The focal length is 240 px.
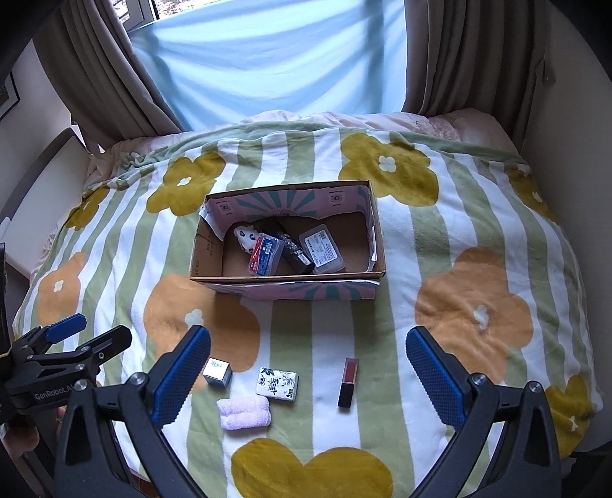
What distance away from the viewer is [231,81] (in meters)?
0.714

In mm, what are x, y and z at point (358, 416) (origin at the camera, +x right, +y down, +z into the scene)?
(80, 238, 298)

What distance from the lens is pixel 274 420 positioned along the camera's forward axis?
308 mm

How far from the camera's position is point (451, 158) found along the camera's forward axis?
492 millimetres

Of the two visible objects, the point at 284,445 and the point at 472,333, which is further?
the point at 472,333

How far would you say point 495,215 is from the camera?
0.396 meters

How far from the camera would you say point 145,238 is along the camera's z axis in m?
0.506

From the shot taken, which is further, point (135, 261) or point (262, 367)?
point (135, 261)

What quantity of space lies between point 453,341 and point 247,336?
1.184 feet

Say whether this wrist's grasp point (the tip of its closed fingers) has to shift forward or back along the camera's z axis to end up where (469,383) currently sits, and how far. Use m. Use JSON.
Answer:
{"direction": "back", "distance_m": 0.067}

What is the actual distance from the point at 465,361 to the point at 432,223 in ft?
0.891

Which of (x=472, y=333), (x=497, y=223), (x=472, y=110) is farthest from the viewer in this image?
(x=472, y=110)

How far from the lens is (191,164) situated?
2.049 feet

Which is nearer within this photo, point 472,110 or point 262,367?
point 262,367

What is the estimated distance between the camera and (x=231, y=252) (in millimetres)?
460

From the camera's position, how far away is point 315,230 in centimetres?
42.9

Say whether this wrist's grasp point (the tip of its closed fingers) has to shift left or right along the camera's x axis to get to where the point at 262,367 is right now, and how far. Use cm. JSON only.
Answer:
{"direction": "left", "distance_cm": 7.2}

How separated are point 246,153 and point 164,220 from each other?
28.6 cm

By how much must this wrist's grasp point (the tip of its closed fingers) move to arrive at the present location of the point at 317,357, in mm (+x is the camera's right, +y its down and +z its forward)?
(17, 120, 230)

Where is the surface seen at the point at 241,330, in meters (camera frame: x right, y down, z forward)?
(-0.116, 0.125, 0.397)

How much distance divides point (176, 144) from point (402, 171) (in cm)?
75.6

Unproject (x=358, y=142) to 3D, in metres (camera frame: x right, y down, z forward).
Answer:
(0.136, -0.311, 0.553)

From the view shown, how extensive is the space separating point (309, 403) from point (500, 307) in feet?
1.292

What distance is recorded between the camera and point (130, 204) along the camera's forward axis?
1.939ft

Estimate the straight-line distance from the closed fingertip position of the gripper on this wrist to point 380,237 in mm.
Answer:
246

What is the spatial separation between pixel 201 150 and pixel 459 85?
96.5cm

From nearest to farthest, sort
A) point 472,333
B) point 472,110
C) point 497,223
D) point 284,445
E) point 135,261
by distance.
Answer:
1. point 284,445
2. point 472,333
3. point 497,223
4. point 135,261
5. point 472,110
